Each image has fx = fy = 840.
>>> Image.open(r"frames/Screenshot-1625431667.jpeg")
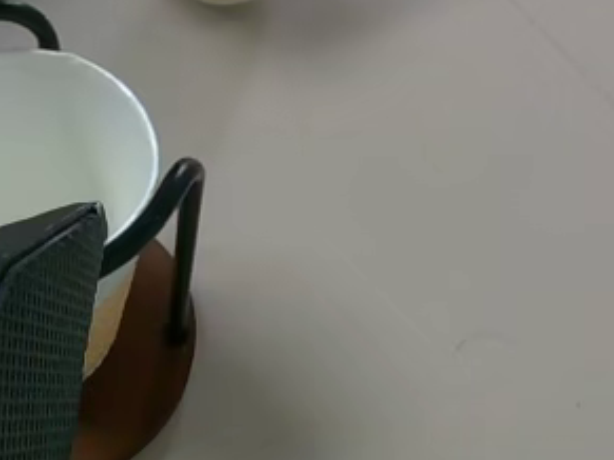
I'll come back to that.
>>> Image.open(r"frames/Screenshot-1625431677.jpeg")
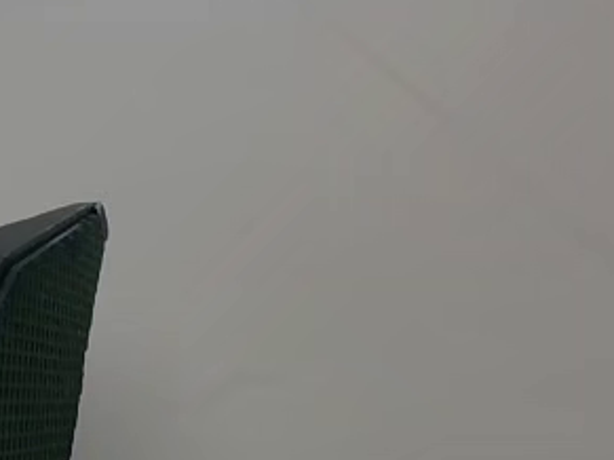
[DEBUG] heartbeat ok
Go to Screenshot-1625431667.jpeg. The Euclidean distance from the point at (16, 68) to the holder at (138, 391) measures twelve centimetres.
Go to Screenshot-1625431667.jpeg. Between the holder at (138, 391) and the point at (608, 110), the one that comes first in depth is the holder at (138, 391).
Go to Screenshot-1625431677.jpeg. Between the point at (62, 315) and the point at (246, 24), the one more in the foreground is the point at (62, 315).
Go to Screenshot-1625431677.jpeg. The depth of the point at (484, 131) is thirty-eight centimetres.
